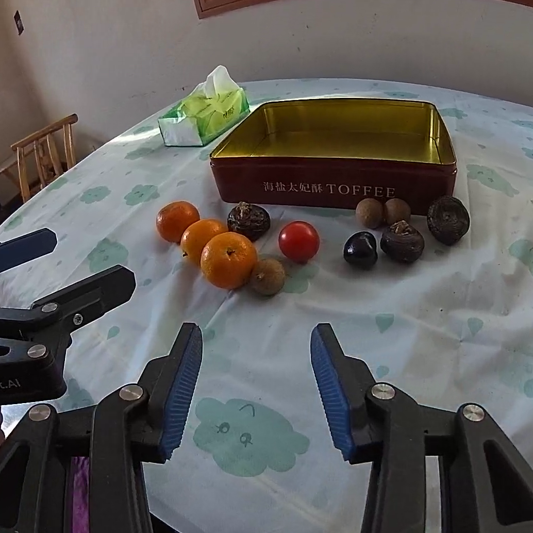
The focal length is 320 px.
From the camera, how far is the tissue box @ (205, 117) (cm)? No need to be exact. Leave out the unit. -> 44
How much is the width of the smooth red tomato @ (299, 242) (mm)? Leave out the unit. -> 32
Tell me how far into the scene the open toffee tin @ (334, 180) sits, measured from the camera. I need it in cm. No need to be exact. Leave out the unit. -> 27
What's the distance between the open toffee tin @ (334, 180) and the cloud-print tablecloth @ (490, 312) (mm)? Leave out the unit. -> 168
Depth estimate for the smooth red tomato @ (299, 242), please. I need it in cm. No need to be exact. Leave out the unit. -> 23
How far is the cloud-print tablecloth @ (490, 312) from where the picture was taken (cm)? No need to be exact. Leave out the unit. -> 17
